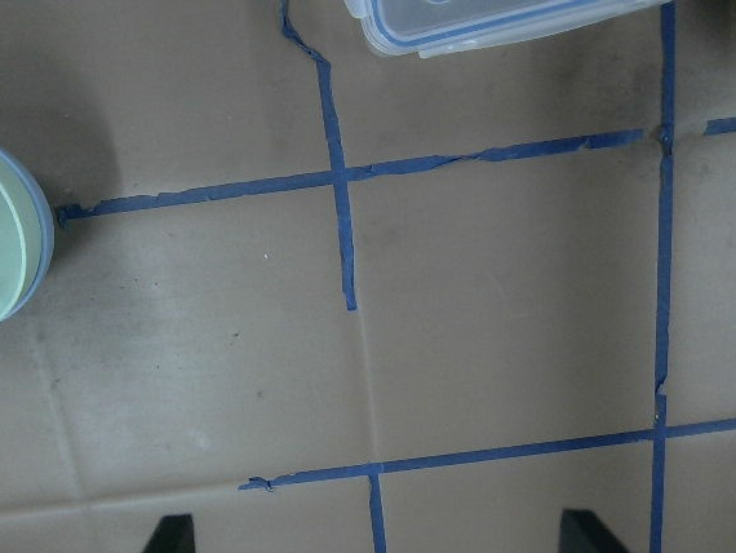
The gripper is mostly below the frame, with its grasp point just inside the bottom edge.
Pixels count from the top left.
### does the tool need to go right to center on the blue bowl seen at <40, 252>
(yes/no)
no

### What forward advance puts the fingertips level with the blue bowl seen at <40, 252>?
Looks like 0.233 m.

